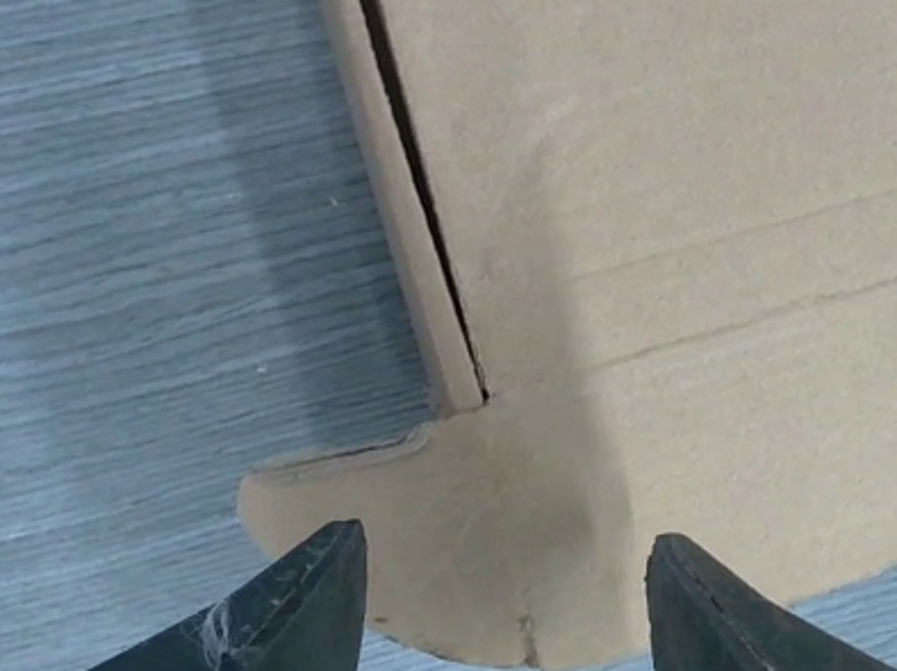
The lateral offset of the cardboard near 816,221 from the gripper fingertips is 6.2 cm to the right.
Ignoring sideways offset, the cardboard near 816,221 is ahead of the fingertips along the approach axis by 6.3 cm.
